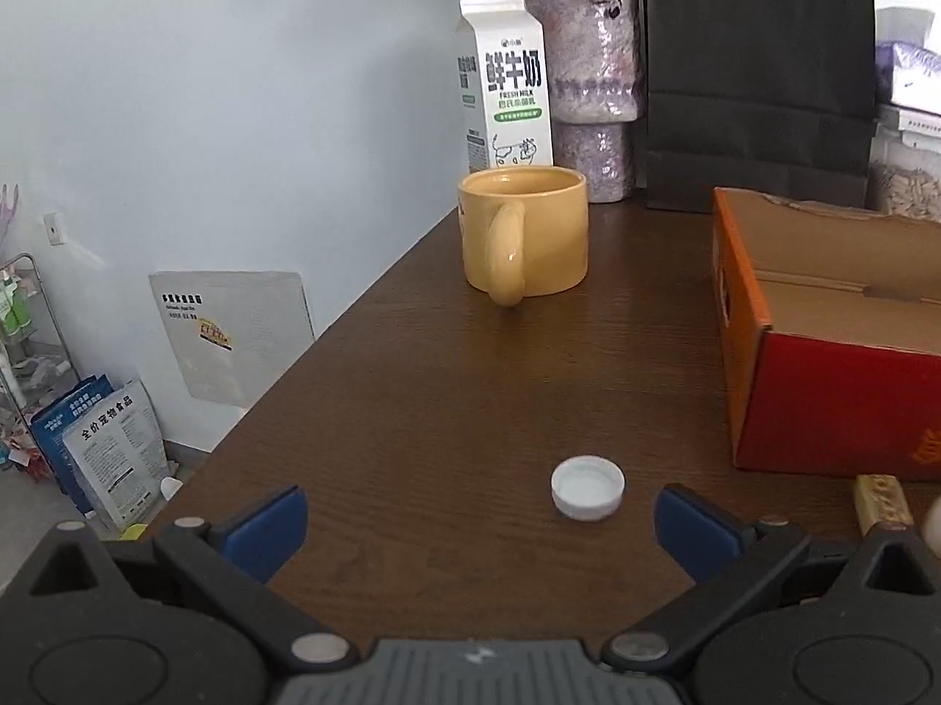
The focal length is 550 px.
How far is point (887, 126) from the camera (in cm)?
41.3
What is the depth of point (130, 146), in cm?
86.5
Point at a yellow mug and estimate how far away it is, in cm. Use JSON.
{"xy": [523, 217], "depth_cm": 35.1}
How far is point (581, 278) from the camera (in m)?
0.404
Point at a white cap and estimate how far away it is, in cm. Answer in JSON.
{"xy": [585, 485], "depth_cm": 21.8}
